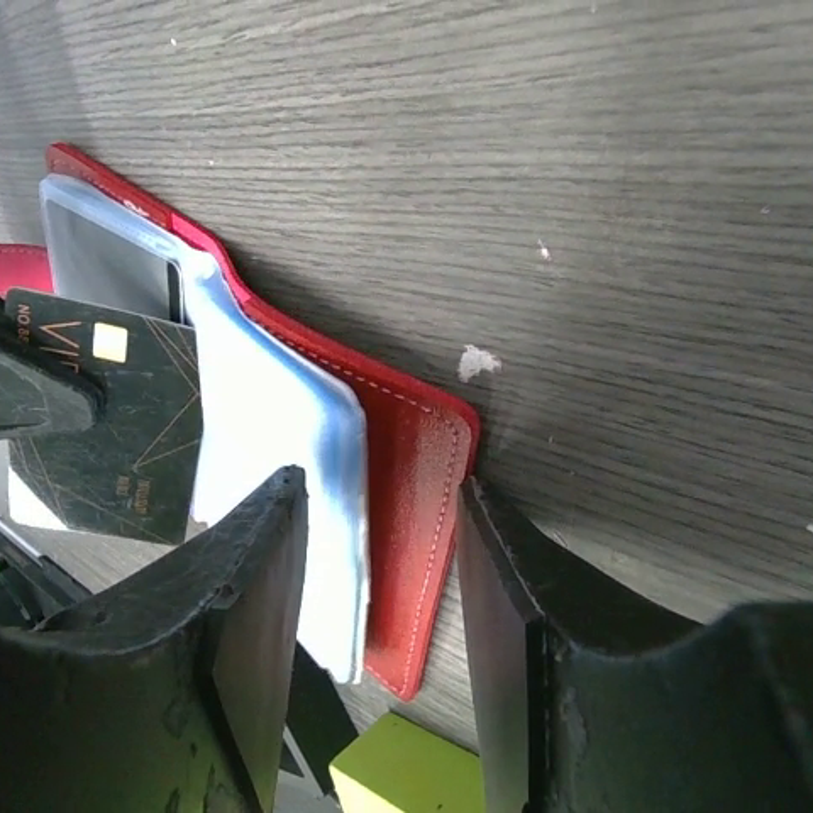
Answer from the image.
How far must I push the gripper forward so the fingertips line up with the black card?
Close to 0.038 m.
